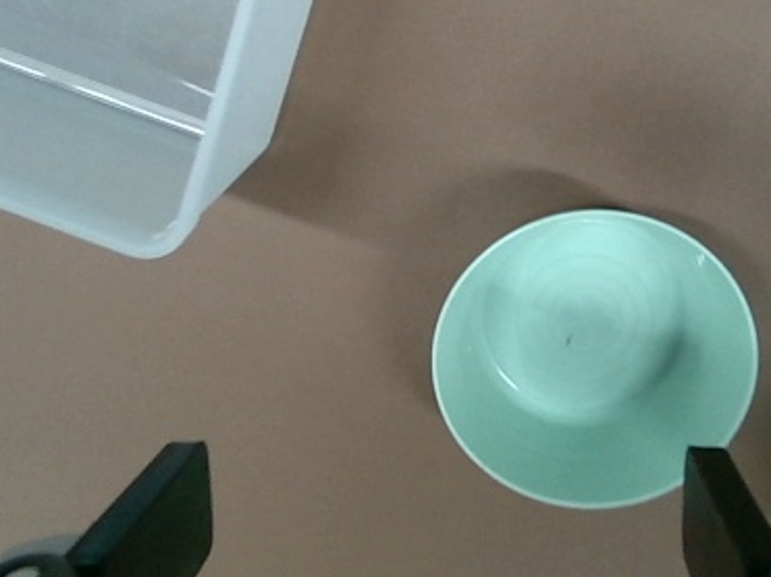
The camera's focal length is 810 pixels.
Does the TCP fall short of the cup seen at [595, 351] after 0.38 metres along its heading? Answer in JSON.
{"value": false}
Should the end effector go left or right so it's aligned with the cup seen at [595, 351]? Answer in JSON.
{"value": "right"}
